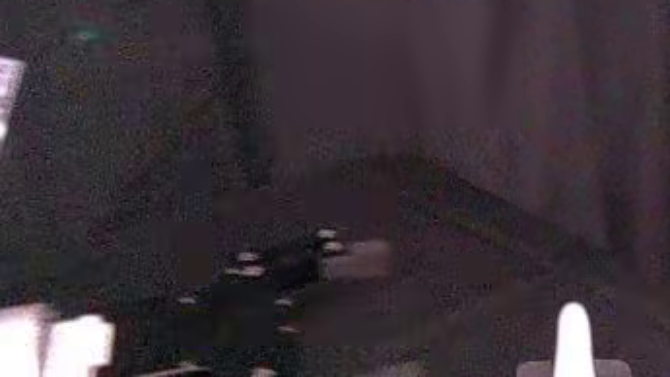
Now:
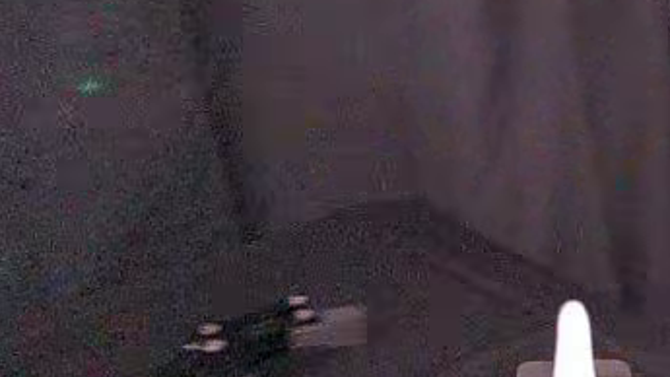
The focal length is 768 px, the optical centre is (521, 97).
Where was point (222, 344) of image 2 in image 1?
[260, 270]
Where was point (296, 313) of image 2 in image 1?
[325, 245]
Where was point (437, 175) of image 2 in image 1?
[438, 131]
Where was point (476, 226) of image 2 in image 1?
[474, 180]
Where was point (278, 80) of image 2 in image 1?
[288, 33]
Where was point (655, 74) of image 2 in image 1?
[652, 39]
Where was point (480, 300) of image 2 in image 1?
[482, 247]
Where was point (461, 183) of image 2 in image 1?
[461, 139]
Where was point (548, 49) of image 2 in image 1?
[550, 11]
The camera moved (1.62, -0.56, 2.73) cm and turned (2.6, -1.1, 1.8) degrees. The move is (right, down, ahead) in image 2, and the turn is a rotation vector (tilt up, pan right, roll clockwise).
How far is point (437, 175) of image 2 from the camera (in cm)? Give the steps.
In image 1: (438, 131)
Lens distortion: small
With the camera's turn undone = (438, 131) rotated by (-2.6, 1.1, -1.8) degrees = (454, 168)
Shift in x = 454 - 437 = 17 px
Pixels from centre = 454 - 521 = -67 px
Depth = (focal length * move right - pixels from centre * move ahead) / shift = (768 * 1.62 - (-67) * 2.73) / 17 = (1244.16 - (-182.91)) / 17 = 1427.07 / 17 = 83.9 cm
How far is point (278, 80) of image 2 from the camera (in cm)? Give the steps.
In image 1: (288, 33)
Lens distortion: small
With the camera's turn undone = (288, 33) rotated by (-2.6, 1.1, -1.8) degrees = (303, 75)
Shift in x = 303 - 278 = 25 px
Pixels from centre = 303 - 521 = -218 px
Depth = (focal length * move right - pixels from centre * move ahead) / shift = (768 * 1.62 - (-218) * 2.73) / 25 = (1244.16 - (-595.14)) / 25 = 1839.3 / 25 = 73.6 cm
